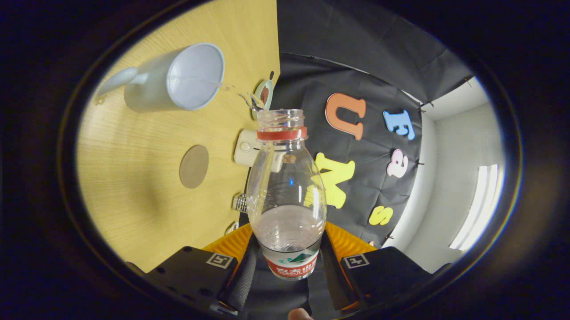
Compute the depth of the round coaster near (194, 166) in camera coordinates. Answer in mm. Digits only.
275
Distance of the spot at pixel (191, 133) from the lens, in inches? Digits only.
9.4
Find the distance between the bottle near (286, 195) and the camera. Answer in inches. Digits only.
3.4
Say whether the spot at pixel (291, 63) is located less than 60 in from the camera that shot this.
Yes.
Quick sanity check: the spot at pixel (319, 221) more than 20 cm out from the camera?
No.
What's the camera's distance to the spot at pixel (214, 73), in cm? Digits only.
10.9
